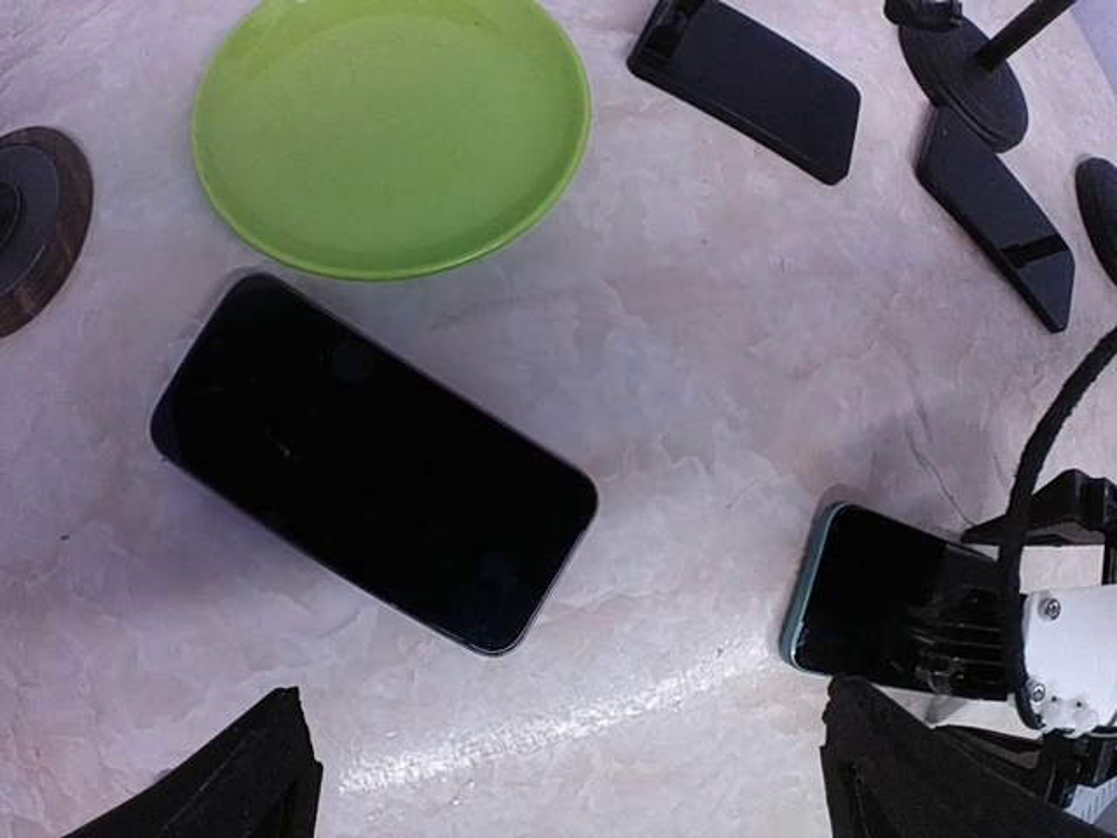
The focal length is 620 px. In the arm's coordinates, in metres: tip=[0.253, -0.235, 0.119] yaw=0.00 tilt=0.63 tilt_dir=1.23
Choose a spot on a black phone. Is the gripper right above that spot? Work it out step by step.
Black phone: pixel (376, 465)
Going straight down, the gripper lands at: (489, 617)
Offset right in the image ~ -0.037 m
Offset up in the image ~ 0.050 m
Image right, in the arm's axes = (cos(yaw), sin(yaw)) = (cos(0.00), sin(0.00)) = (1.000, 0.000)
Image up, in the arm's axes = (-sin(yaw), cos(yaw)) = (0.000, 1.000)
Move = offset right * image right + offset up * image up = -0.037 * (1.000, 0.000) + 0.050 * (0.000, 1.000) = (-0.037, 0.050) m
Target = tip + move = (0.253, -0.235) + (-0.037, 0.050) = (0.216, -0.185) m
Length of the move = sqrt((-0.037)**2 + 0.050**2) = 0.062 m
Lined up (within 0.02 m)? 0.062 >= 0.02, so no
